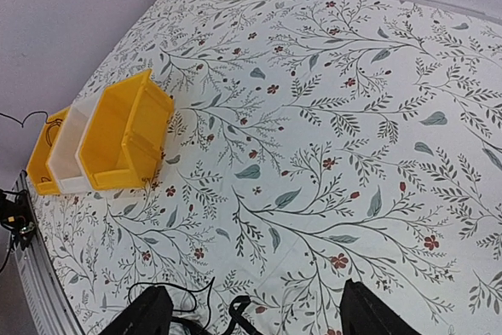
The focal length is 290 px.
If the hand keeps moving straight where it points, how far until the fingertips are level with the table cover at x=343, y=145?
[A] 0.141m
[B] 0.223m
B

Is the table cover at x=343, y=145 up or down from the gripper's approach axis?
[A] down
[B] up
A

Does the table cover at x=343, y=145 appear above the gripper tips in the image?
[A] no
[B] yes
B

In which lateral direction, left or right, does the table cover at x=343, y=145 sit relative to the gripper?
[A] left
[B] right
B

